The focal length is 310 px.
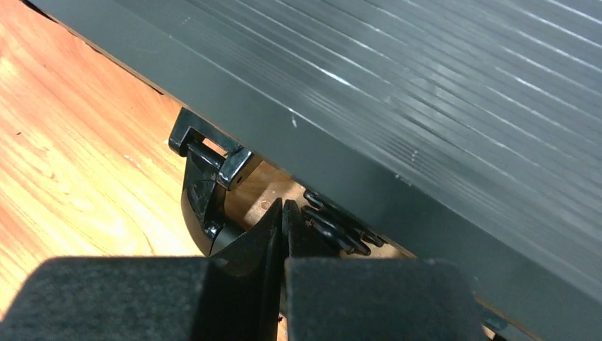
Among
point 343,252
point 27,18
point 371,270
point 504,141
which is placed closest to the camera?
point 371,270

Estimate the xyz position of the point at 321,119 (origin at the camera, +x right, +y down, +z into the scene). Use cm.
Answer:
(0.5, -1.1, 6.9)

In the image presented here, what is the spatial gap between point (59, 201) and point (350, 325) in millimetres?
212

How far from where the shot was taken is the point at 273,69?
0.237 feet

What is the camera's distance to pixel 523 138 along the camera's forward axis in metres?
0.064

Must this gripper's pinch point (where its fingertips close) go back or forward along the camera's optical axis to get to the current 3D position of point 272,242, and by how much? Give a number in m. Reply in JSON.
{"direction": "back", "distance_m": 0.057}

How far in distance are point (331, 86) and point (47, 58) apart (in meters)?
0.219

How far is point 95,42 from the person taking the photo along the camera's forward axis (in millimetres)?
86

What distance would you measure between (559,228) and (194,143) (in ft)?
0.392

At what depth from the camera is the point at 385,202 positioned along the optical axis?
0.221 ft

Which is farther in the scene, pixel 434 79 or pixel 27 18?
pixel 27 18

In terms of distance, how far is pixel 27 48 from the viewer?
20.0 centimetres

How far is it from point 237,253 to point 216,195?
5.9 centimetres

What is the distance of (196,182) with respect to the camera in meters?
0.135

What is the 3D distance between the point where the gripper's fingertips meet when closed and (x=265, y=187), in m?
0.024

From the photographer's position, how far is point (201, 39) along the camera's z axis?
7.6cm

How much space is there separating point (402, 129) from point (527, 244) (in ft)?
0.111

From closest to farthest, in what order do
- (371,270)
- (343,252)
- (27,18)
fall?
1. (371,270)
2. (343,252)
3. (27,18)

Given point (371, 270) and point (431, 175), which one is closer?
point (371, 270)

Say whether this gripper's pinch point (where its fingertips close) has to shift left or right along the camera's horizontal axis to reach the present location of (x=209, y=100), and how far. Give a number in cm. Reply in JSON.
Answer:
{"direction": "left", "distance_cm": 1.7}

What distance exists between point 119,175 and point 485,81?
0.610 feet

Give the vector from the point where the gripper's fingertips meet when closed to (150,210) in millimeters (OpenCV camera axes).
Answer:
(-79, 4, 25)

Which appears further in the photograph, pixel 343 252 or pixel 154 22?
pixel 343 252

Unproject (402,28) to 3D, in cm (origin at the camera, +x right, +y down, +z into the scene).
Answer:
(2.4, -3.3, 7.0)

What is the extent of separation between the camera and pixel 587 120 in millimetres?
63

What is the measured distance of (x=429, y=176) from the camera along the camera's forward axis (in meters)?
0.065

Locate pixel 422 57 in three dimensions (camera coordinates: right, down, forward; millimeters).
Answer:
(28, -25, 69)
